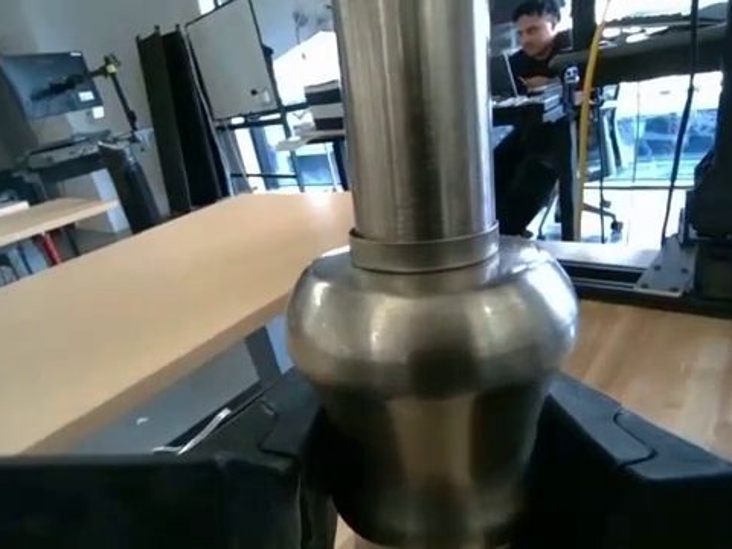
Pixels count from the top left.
For the point at column 726, row 345 versus the point at column 195, row 229, the deeper object is the point at column 195, row 229.
The distance between the camera and the point at column 552, row 319 comes out to 7 cm.
Out of the point at column 563, row 409 and the point at column 731, row 455, the one further from the camera is the point at column 731, row 455.
Measured from the camera, the point at column 473, row 73 is 6 cm away.
From the lens, the point at column 427, row 186 is about 6 cm away.
